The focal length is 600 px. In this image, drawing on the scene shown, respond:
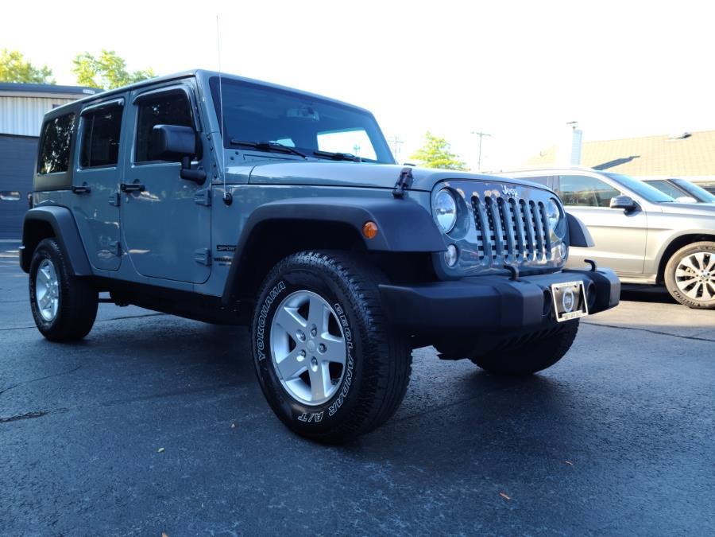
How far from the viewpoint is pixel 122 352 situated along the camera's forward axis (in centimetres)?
451

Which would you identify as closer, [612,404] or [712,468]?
[712,468]

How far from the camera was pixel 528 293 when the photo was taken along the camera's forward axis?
2.51 metres

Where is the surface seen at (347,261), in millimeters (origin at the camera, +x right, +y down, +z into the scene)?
(-44, -32, 2660)

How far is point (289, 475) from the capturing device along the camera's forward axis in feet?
7.97

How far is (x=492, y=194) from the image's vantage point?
9.60 feet

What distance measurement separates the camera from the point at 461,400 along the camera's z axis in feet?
11.5

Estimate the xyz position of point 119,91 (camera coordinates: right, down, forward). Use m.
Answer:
(-1.71, -1.26, 4.27)

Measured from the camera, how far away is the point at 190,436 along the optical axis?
111 inches

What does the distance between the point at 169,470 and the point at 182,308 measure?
1546 millimetres

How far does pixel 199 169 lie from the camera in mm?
3432

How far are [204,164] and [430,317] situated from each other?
177cm

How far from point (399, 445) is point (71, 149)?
11.9 ft

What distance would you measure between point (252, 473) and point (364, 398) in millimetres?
547

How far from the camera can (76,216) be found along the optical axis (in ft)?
15.0

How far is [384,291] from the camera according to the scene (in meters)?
2.47

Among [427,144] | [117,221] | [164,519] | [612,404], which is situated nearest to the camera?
[164,519]

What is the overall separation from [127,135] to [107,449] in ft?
7.59

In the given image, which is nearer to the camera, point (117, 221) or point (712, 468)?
point (712, 468)

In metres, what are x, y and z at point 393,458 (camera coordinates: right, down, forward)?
(0.16, 0.84, 2.63)

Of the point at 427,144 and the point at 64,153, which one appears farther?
the point at 427,144

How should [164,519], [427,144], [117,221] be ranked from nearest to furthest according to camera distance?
[164,519], [117,221], [427,144]

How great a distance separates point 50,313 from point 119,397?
1.86 metres
